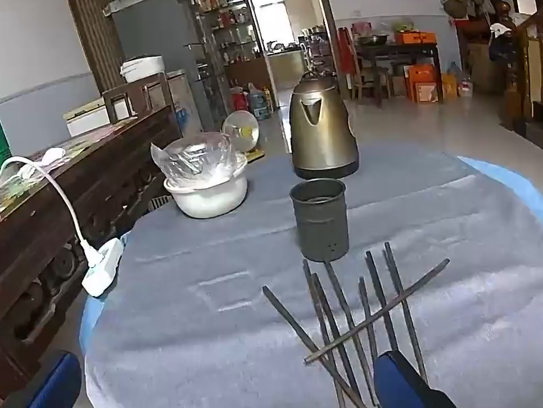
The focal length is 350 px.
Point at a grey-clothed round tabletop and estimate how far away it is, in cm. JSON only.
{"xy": [226, 374], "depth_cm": 36.6}
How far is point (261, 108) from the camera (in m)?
4.11
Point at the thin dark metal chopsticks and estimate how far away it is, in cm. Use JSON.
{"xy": [356, 329], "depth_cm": 36.6}
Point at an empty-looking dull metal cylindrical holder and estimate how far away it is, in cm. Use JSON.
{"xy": [320, 220], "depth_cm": 44.8}
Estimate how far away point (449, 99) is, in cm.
324.7
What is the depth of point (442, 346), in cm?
30.6
